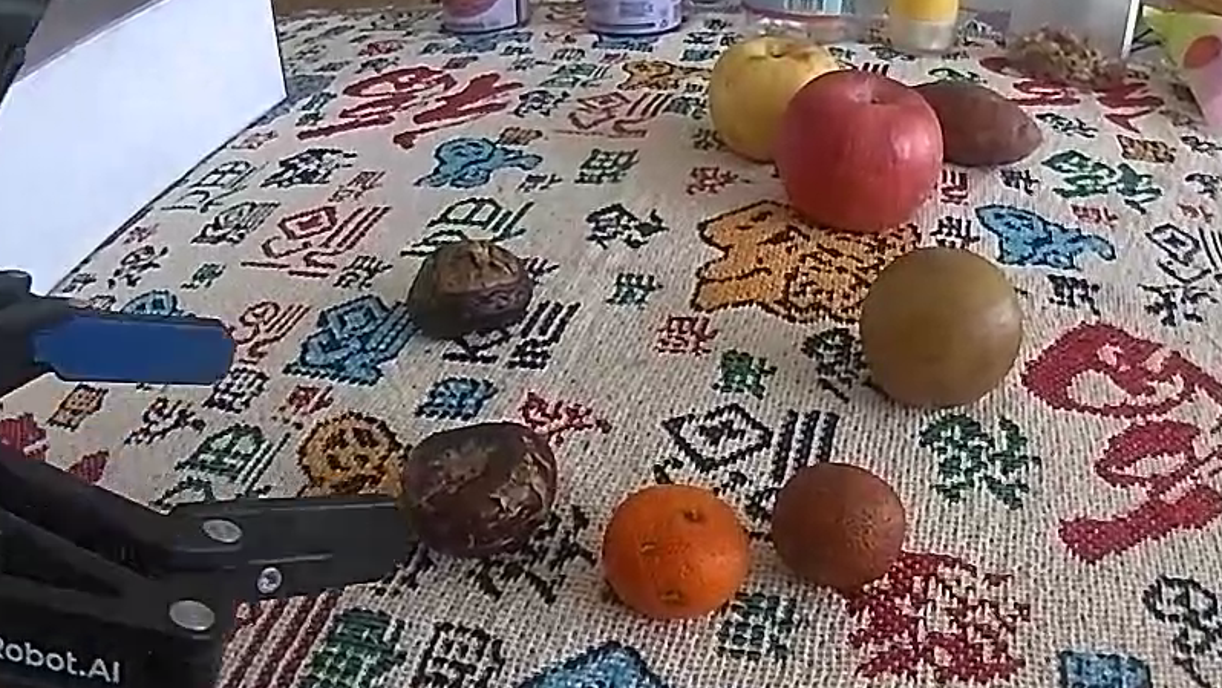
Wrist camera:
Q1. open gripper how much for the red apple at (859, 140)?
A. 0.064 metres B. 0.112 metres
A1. A

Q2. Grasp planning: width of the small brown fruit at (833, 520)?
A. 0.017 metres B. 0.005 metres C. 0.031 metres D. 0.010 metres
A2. C

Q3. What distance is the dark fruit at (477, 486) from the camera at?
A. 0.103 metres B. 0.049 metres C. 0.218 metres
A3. C

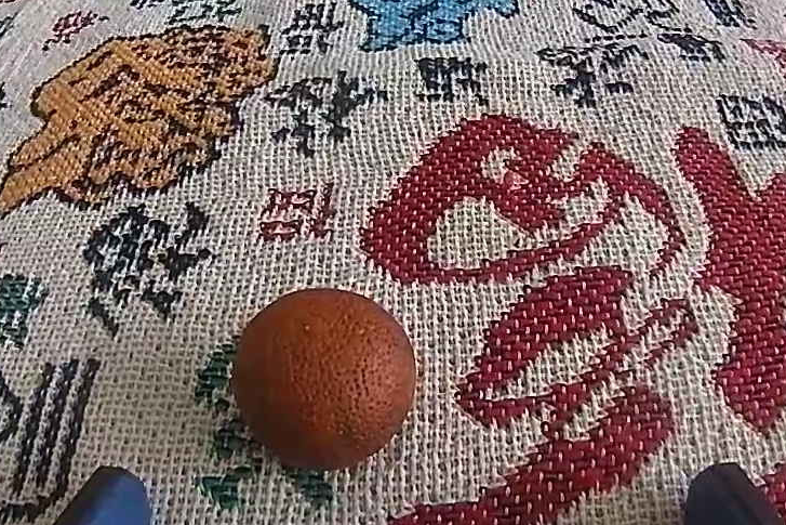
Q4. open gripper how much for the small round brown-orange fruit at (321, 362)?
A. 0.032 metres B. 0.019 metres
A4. A

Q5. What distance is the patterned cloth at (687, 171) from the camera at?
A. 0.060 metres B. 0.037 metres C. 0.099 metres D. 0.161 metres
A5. D

